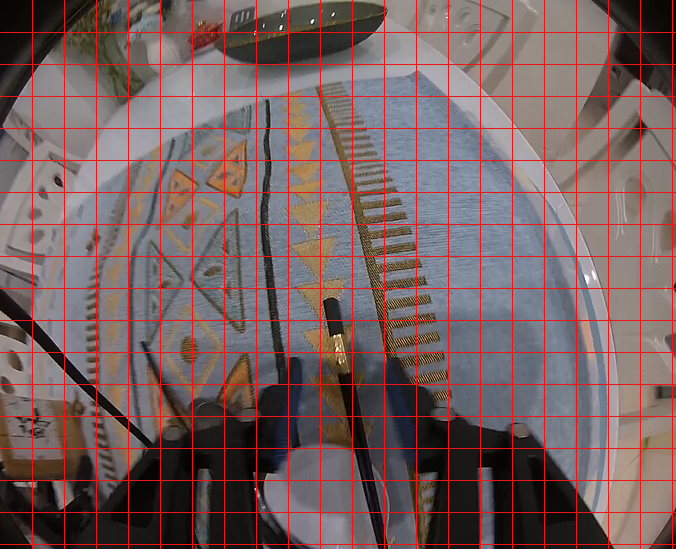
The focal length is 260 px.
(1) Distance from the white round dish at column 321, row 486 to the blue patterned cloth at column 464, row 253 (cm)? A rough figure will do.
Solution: 16 cm
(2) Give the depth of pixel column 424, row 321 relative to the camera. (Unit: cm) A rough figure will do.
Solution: 14 cm
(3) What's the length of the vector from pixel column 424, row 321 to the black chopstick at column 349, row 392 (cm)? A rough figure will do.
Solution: 6 cm
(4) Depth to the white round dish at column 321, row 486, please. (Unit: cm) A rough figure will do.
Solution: 12 cm
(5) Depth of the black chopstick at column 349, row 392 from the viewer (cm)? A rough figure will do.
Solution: 13 cm
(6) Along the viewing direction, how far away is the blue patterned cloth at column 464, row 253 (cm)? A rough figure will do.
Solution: 14 cm
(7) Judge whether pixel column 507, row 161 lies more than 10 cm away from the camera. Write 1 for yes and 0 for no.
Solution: 1
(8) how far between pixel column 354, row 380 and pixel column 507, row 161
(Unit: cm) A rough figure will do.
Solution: 20 cm
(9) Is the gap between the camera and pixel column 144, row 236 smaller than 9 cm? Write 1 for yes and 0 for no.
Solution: 0
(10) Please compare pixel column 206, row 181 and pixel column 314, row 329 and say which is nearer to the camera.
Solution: pixel column 314, row 329
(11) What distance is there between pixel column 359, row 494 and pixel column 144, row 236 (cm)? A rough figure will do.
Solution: 27 cm
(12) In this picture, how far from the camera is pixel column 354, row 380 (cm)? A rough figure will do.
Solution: 13 cm
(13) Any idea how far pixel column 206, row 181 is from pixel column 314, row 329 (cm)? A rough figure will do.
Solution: 17 cm
